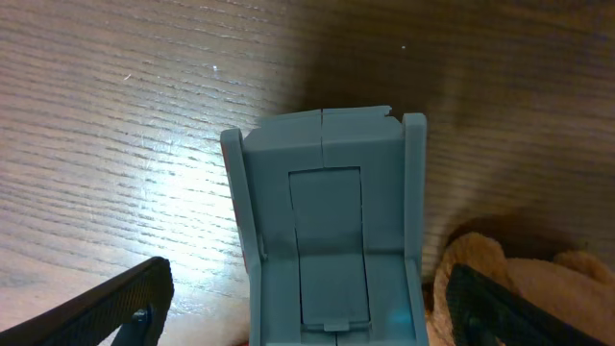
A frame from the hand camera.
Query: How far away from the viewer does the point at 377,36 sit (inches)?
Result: ~4.8 in.
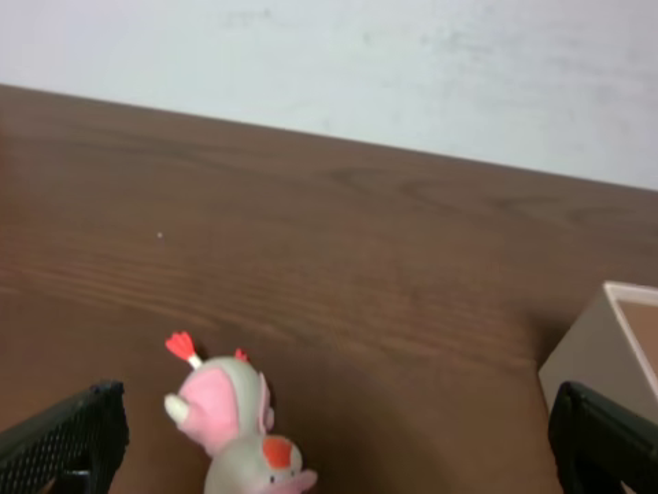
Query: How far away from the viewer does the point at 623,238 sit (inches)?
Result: ~19.9 in.
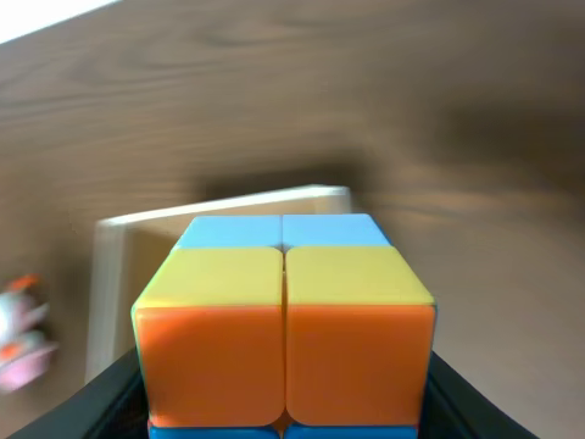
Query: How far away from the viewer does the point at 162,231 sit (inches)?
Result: ~12.7 in.
